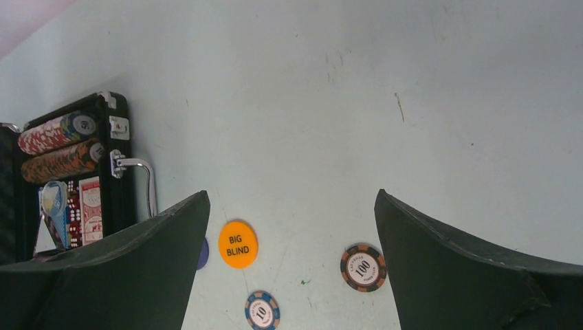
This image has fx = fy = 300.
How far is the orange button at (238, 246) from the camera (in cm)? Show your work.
Actual size ≈ 4.9 cm
Edge pixels: (227, 223), (248, 266)
Apparent size = √((248 − 227)² + (266 − 223)²) = 48 px
Depth = focal length × actual size ÷ apparent size = 300 × 4.9 ÷ 48 = 30.6 cm
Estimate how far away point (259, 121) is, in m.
0.306
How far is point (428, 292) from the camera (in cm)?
9.0
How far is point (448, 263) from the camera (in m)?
0.079
